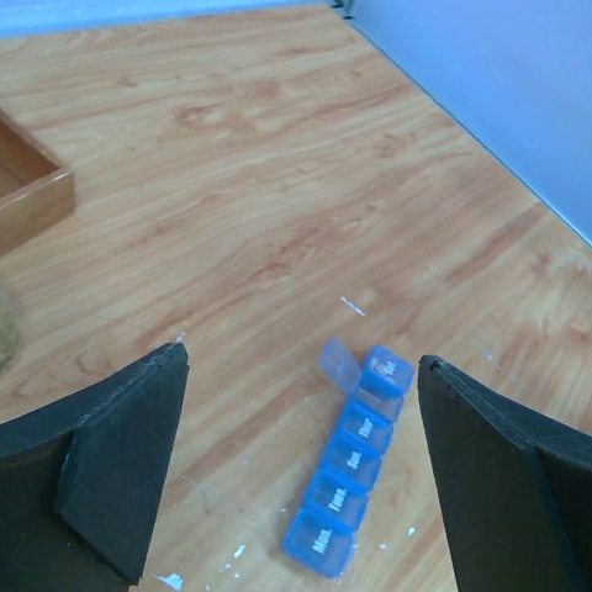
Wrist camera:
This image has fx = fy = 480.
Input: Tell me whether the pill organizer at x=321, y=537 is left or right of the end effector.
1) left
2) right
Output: 2
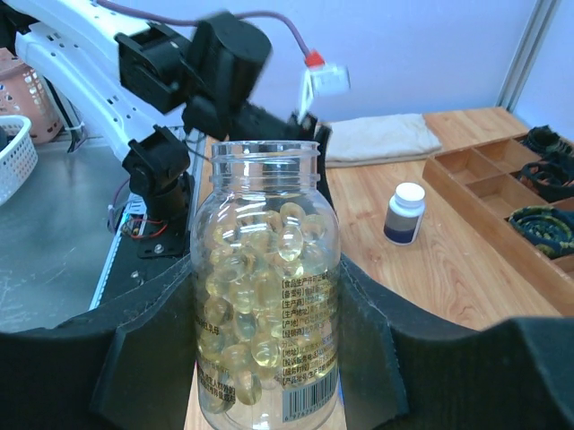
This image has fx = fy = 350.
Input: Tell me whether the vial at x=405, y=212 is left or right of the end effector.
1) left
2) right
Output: 2
